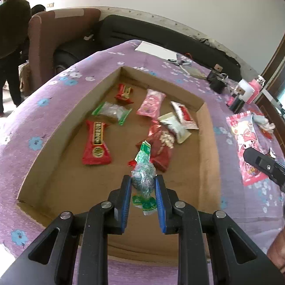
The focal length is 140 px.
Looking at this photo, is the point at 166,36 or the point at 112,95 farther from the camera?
the point at 166,36

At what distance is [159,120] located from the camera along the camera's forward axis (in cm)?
21.7

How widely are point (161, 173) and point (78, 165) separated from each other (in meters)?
0.106

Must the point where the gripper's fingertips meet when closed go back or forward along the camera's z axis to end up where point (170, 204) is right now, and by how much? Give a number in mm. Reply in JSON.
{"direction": "back", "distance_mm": 54}

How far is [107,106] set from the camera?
19.4cm

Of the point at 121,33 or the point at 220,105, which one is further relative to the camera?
the point at 121,33

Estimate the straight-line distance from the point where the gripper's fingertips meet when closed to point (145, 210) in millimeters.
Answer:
32

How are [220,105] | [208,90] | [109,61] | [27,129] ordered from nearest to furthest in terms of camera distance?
[27,129], [109,61], [220,105], [208,90]

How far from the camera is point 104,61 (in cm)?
31.2

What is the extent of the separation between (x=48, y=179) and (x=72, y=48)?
1300 millimetres

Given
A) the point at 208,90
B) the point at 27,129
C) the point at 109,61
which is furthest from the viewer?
the point at 208,90

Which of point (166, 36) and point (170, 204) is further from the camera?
point (166, 36)

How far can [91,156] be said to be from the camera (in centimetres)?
14.9

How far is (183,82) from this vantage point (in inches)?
14.86

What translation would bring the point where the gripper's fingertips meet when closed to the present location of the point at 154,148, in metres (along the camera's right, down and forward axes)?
(0.015, -0.029, 0.036)

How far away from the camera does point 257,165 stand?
4.27 inches

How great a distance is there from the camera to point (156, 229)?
12.9 centimetres

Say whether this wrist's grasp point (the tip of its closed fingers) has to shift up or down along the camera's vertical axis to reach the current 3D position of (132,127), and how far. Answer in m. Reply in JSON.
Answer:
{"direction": "up", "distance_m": 0.059}

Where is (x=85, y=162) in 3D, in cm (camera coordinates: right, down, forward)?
(-6.6, 2.3, 14.6)

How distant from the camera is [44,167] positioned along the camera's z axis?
11.4 centimetres

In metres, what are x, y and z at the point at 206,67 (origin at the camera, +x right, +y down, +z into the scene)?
(0.739, -0.868, 1.259)

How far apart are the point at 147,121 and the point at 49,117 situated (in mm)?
157

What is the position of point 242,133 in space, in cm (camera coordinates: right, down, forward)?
(13.3, -1.2, 14.5)

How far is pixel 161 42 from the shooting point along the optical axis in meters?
1.170

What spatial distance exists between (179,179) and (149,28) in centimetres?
159.7

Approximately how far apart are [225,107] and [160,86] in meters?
0.263

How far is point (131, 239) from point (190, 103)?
0.277 metres
